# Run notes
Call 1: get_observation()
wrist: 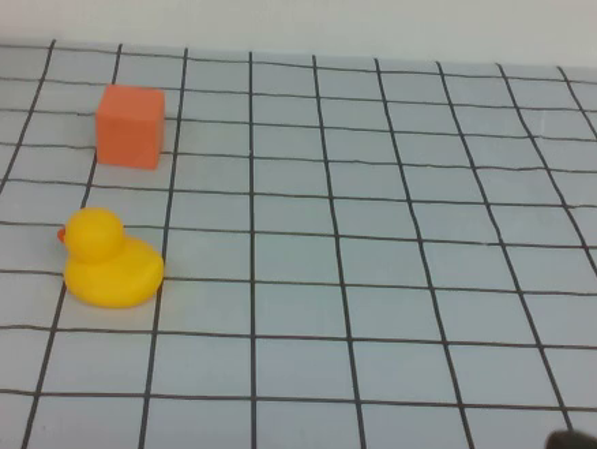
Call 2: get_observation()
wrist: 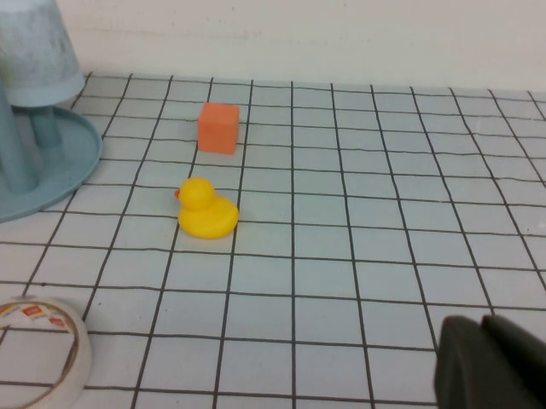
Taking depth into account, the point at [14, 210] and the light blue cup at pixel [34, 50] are 12.8 cm apart.
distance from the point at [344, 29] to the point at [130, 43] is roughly 22.7 cm
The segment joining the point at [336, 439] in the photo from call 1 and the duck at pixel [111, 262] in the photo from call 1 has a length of 13.2 cm.
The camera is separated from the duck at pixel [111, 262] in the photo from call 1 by 38.3 cm.
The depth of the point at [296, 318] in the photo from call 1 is 39.8 cm.
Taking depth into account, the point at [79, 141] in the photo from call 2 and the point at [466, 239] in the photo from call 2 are 35.4 cm apart.
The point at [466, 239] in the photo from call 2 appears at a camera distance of 41.7 cm.
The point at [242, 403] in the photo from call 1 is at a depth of 35.5 cm.
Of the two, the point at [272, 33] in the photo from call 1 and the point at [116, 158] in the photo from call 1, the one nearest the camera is the point at [116, 158] in the photo from call 1.
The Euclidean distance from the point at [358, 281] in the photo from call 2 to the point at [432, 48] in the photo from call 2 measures 30.3 cm.
